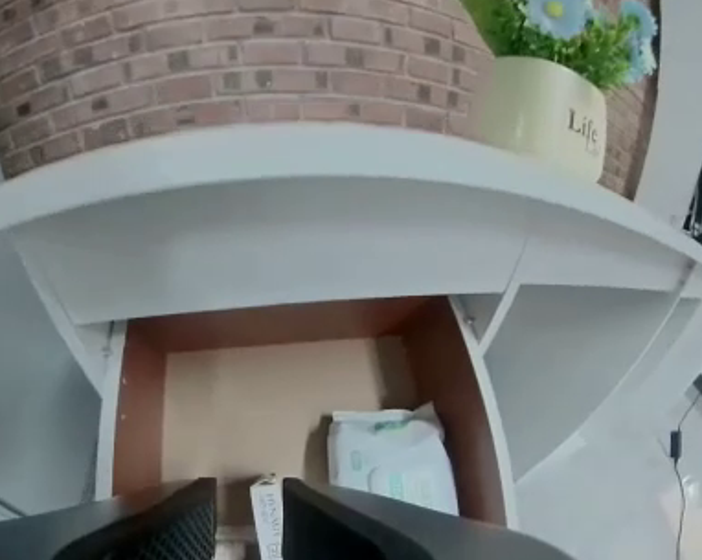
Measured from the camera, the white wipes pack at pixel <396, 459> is 21 centimeters away.
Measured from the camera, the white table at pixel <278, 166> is 7 centimeters away.
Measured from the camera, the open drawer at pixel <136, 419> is 15 centimeters away.
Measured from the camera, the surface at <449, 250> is 17 centimeters away.
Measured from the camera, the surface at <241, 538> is 16 centimeters away.
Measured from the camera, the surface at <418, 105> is 66 centimeters away.
